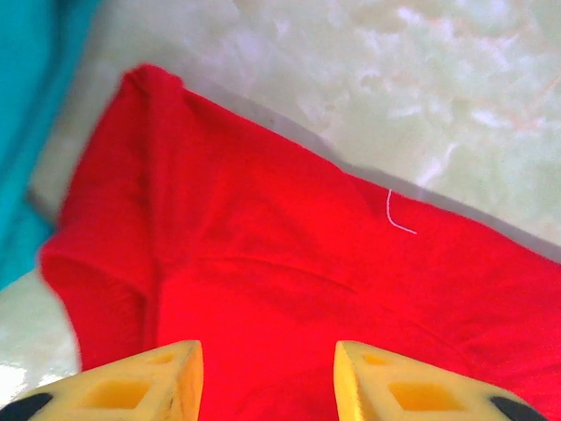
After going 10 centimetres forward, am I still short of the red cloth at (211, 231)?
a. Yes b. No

b

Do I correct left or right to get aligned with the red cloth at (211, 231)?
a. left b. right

a

